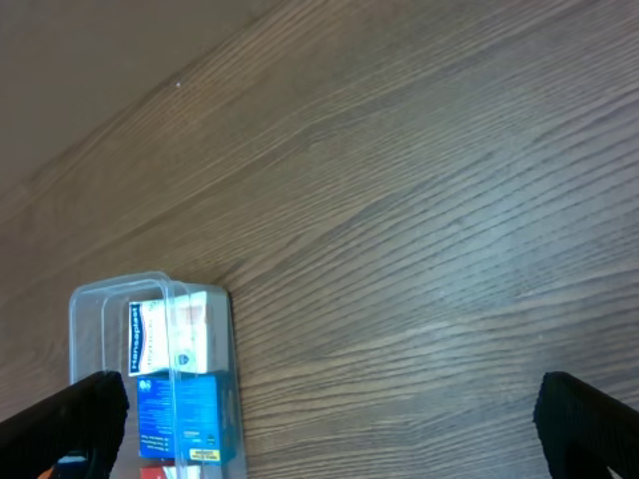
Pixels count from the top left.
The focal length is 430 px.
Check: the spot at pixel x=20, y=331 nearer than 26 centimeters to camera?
nope
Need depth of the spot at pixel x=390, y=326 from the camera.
about 38.5 centimeters
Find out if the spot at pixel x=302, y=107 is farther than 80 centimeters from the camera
nope
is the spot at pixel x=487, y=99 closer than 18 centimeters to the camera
nope
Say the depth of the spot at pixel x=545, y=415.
about 9.2 centimeters
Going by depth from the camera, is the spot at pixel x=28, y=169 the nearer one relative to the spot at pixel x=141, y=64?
nope
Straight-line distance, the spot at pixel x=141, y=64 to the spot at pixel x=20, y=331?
about 41.5 centimeters
